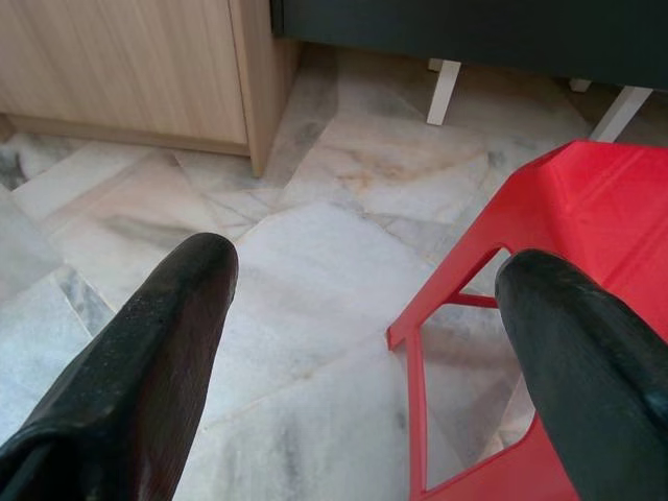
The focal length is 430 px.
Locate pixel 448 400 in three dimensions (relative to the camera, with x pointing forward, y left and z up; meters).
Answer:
(0.653, -0.172, -0.233)

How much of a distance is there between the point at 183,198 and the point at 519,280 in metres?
0.835

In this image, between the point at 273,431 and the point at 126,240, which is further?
the point at 126,240

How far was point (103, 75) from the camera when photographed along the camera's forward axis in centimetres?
72.0

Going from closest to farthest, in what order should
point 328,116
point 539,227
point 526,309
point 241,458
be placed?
point 526,309, point 539,227, point 241,458, point 328,116

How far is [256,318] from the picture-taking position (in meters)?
0.708

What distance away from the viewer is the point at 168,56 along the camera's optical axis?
0.673m

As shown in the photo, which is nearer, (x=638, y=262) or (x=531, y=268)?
(x=531, y=268)

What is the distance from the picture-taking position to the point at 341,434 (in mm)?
615

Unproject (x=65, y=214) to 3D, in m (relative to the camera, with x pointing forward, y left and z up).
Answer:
(0.804, 0.527, 0.071)

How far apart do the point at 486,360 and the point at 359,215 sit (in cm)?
36.0

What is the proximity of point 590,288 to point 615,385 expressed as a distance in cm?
2.0

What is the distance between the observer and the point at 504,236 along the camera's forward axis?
1.157 ft

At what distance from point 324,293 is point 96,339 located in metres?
0.684

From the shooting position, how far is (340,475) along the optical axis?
23.08 inches

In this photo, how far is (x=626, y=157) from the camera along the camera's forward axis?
0.322 m

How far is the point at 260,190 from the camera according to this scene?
86.8cm

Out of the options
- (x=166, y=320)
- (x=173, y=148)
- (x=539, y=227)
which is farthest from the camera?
(x=173, y=148)

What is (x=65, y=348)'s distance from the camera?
25.91 inches

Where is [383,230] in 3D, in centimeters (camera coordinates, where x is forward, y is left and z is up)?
(83.2, -9.0, 4.1)

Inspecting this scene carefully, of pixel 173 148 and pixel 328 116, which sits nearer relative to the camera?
pixel 173 148

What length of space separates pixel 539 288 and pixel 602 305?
0.046 feet

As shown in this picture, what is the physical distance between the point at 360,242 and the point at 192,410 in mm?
740
